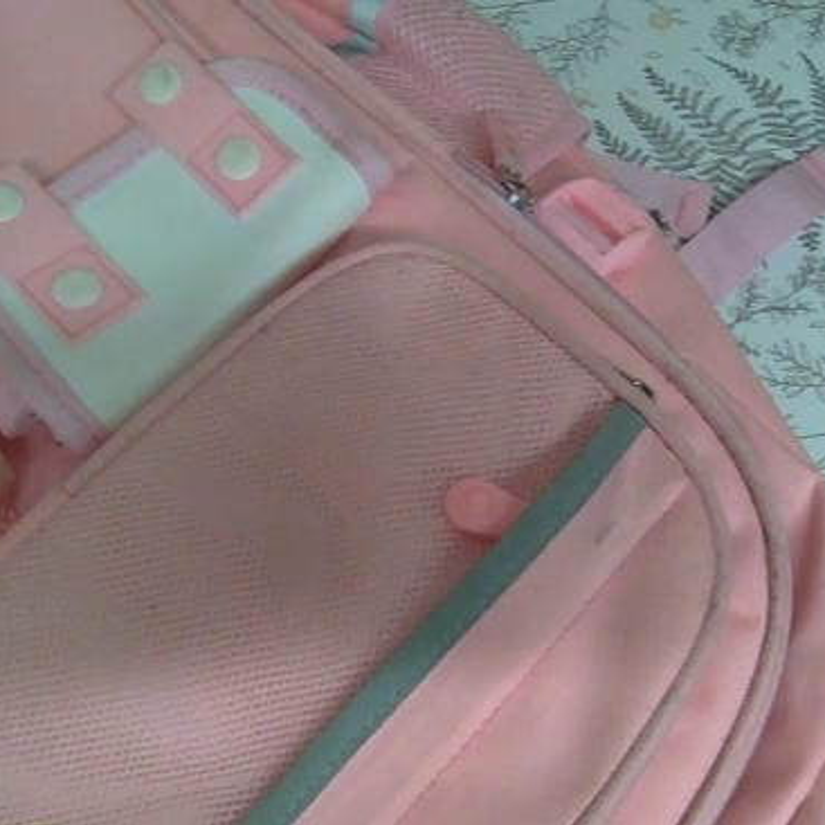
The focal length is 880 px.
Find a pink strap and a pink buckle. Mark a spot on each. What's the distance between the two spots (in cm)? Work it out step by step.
Pink strap: pixel (812, 185), depth ≈ 35.9 cm
Pink buckle: pixel (189, 111), depth ≈ 25.5 cm
Offset in the image plane ≈ 22.0 cm
Depth offset = 35.9 - 25.5 = 10.4 cm
Distance = √(offset in the image plane² + depth offset²) = √(22.0² + 10.4²) = 24.3 cm
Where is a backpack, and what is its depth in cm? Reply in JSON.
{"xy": [304, 506], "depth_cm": 22.8}
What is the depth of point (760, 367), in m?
0.333
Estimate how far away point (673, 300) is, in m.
0.274
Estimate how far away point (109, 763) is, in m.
0.206
